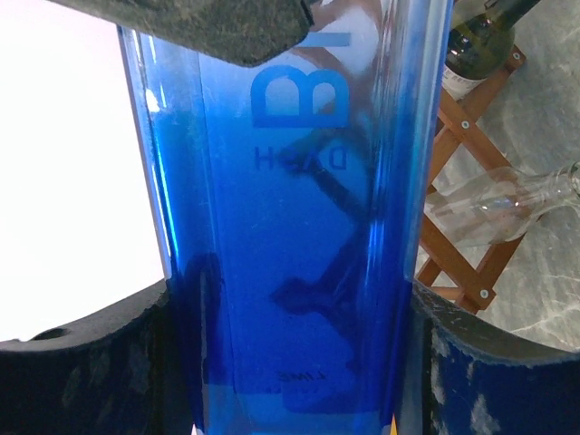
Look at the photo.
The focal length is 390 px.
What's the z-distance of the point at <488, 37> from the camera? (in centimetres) Somewhere near 32.2 centimetres.
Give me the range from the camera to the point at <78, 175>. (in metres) I'd estimate 0.578 metres.
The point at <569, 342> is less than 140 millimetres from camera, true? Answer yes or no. No.
